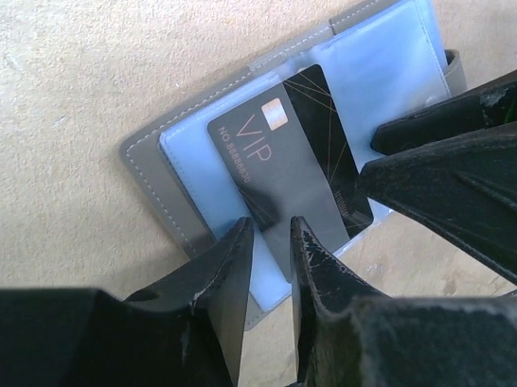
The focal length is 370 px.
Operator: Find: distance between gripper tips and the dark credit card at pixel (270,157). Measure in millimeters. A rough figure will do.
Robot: 27 millimetres.
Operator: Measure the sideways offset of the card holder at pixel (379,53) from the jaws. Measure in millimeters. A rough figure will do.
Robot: Right 48 millimetres.
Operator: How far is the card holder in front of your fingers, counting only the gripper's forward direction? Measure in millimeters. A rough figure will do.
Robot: 65 millimetres.
